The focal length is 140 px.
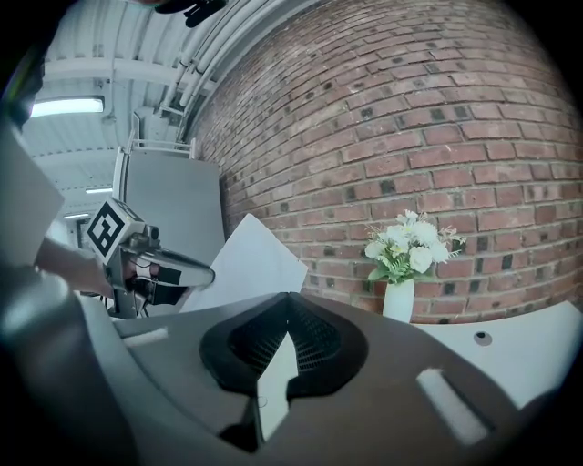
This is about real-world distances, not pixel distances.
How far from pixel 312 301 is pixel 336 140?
1.525 feet

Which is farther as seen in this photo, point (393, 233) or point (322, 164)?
point (322, 164)

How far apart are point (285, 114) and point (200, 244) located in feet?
2.45

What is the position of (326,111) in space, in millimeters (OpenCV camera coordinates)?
(125, -406, 386)

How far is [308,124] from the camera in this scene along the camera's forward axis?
1.430ft

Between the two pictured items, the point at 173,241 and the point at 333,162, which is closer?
the point at 333,162

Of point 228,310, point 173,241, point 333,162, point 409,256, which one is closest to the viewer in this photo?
point 228,310

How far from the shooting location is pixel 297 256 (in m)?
0.53

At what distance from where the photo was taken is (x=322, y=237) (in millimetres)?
458

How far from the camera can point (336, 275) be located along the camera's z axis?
1.443ft

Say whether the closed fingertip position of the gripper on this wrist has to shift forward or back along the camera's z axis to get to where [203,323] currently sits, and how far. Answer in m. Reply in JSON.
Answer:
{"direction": "back", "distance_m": 0.055}

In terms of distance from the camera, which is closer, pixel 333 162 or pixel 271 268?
pixel 271 268

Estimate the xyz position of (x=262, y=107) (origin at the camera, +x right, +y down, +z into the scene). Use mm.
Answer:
(-143, -618, 566)

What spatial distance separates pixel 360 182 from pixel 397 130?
0.618ft

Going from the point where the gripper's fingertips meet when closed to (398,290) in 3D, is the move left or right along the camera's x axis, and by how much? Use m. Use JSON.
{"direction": "right", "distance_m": 0.255}

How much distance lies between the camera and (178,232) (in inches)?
21.84

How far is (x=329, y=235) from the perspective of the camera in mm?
444

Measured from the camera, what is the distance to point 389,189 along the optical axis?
12.52 inches

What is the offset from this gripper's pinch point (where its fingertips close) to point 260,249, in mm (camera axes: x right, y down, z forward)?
(-46, -13, 136)

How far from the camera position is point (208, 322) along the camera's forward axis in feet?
0.17

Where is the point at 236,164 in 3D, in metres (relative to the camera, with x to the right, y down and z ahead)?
(-0.318, -0.374, 0.735)

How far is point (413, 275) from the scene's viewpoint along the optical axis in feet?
0.64

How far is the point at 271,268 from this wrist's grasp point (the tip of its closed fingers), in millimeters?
133

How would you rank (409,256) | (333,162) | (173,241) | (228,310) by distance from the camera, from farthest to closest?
(173,241) > (333,162) > (409,256) > (228,310)

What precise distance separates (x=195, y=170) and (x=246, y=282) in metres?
0.74

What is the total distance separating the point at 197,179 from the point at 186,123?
61.21 inches

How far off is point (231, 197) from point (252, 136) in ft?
1.22
